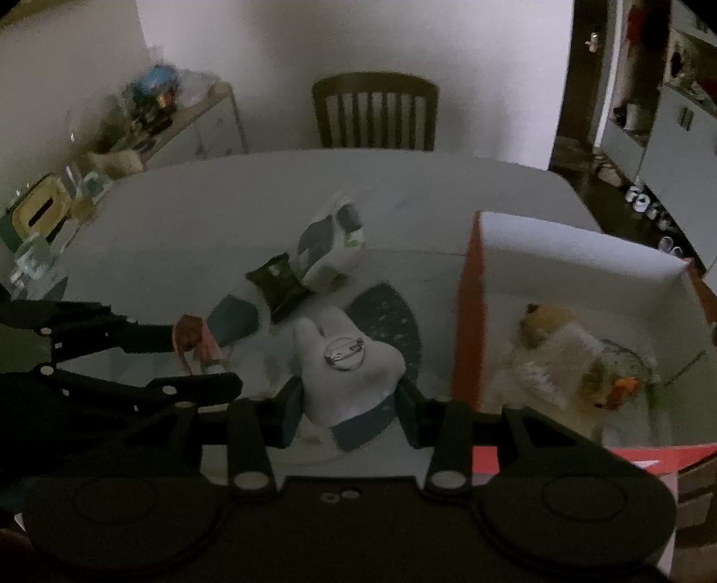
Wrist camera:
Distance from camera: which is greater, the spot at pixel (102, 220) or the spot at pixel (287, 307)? the spot at pixel (102, 220)
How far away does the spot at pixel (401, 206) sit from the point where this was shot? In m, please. 0.441 metres
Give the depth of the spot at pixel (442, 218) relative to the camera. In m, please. 0.420 metres
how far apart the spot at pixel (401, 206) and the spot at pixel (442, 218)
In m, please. 0.060 metres
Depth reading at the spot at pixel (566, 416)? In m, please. 0.221 metres
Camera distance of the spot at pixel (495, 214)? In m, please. 0.269 metres
